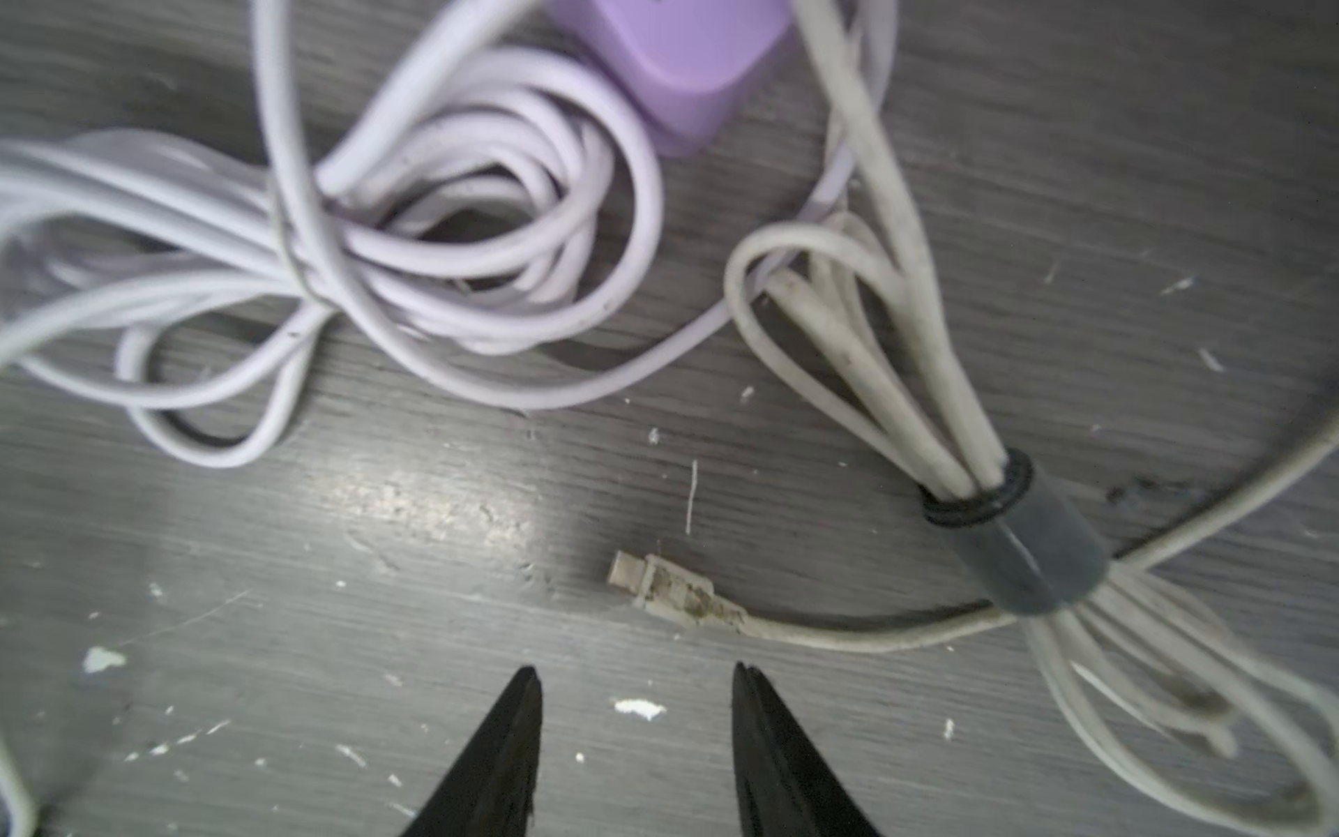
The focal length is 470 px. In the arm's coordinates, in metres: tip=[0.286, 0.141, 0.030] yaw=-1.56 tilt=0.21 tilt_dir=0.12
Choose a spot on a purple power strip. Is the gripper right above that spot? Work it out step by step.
Purple power strip: pixel (685, 54)
Where the gripper would land: (649, 626)
Gap right in the picture ≈ 0.004 m
Gap up in the picture ≈ 0.099 m
Picture right, in the arm's axes = (cos(yaw), sin(yaw)) = (cos(-1.56), sin(-1.56)) = (0.011, -1.000)
Picture up, in the arm's axes = (-sin(yaw), cos(yaw)) = (1.000, 0.011)
Move = gap right × picture right + gap up × picture up = 0.004 × (0.011, -1.000) + 0.099 × (1.000, 0.011) = (0.099, -0.003) m
New position = tip + move = (0.286, 0.141) + (0.099, -0.003) = (0.385, 0.138) m
Length of the move = √(0.099² + (-0.003)²) = 0.099 m
Lined up (within 0.02 m)? 0.099 ≥ 0.02, so no
